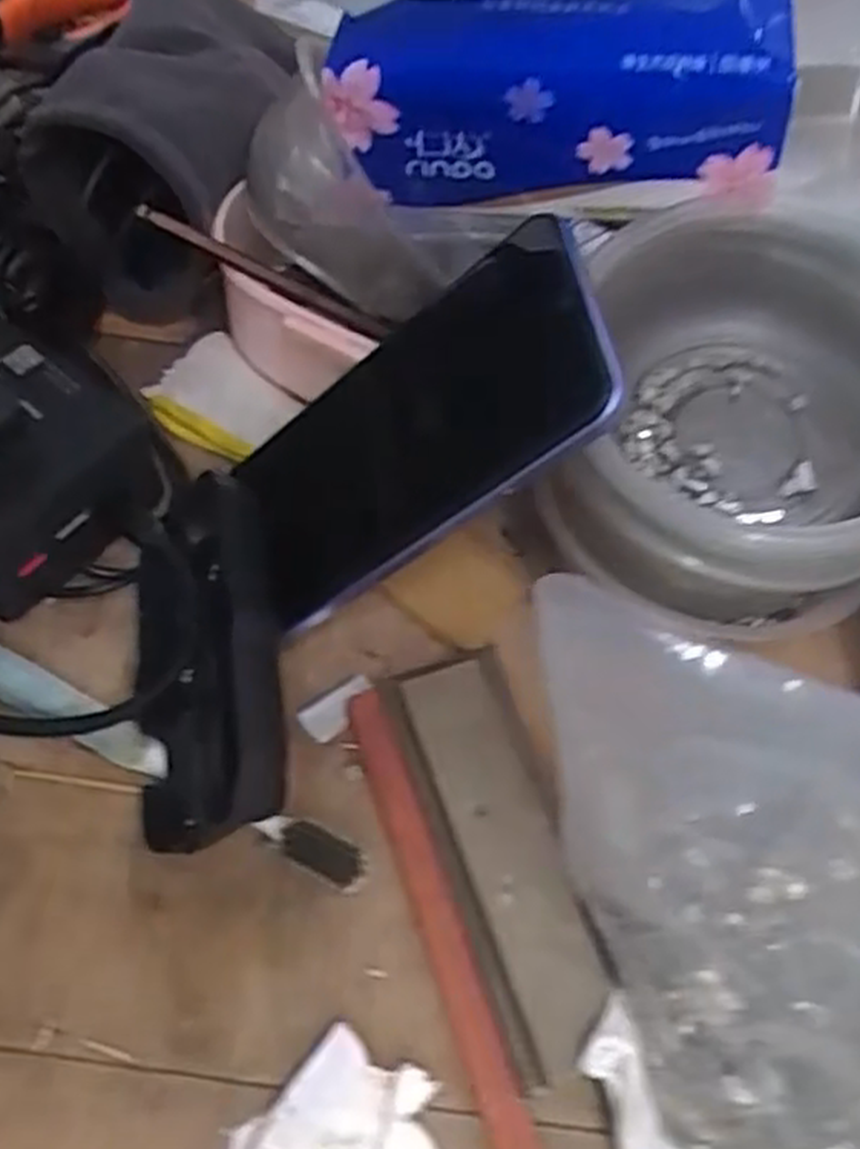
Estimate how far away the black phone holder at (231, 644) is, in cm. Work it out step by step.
Opposite edges: (198, 477), (217, 841)
Real span ≈ 10.9 cm
Apparent span = sqrt((217 - 198)^2 + (841 - 477)^2) = 364 px
Focal length ≈ 990 px
Distance from the camera = focal length * real span / apparent span = 990 * 10.9 / 364 = 29.6 cm
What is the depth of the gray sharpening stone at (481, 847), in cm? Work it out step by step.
Opposite edges: (430, 668), (572, 1077)
Real span ≈ 12.5 cm
Apparent span = sqrt((572 - 430)^2 + (1077 - 668)^2) = 433 px
Distance from the camera = focal length * real span / apparent span = 990 * 12.5 / 433 = 28.6 cm
